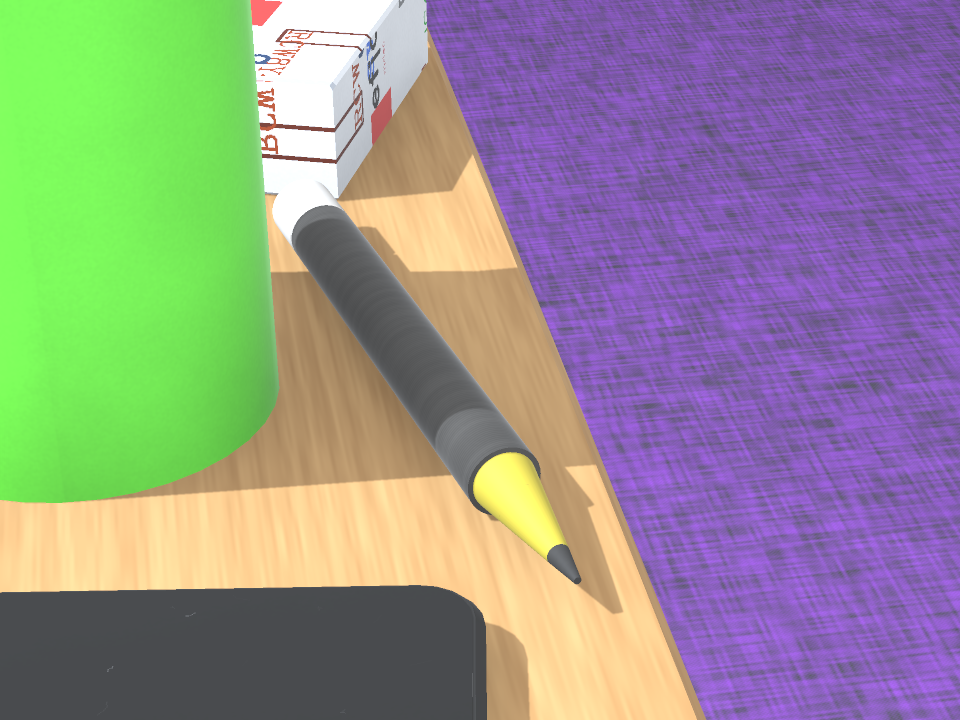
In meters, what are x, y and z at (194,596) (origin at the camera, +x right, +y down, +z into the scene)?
(-0.044, 0.036, 0.338)

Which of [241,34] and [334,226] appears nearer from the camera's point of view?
[241,34]

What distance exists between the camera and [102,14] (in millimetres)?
338

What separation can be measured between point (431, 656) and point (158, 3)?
109 mm

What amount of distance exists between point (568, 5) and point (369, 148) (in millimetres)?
2261

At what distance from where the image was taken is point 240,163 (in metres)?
0.371

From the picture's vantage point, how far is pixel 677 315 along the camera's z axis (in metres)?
2.026

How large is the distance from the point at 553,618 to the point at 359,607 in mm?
32

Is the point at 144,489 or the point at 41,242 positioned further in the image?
the point at 144,489

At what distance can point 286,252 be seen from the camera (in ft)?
1.500

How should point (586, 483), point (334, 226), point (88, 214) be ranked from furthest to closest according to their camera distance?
1. point (334, 226)
2. point (586, 483)
3. point (88, 214)

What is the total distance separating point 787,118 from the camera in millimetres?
2410

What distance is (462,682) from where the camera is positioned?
0.319 m

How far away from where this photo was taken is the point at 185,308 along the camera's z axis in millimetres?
369

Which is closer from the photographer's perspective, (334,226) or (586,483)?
(586,483)

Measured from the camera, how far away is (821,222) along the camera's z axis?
7.174 ft

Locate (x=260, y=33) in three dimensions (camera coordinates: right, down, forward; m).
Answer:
(-0.049, -0.073, 0.492)

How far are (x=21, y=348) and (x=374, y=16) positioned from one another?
0.165 meters

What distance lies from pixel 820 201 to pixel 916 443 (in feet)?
1.516

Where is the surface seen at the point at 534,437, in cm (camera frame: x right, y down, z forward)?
(1.0, 1.4, 39.2)

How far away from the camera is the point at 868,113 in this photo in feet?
7.930

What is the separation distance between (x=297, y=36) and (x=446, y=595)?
0.190 m

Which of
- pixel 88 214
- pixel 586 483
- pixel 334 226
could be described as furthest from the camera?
pixel 334 226
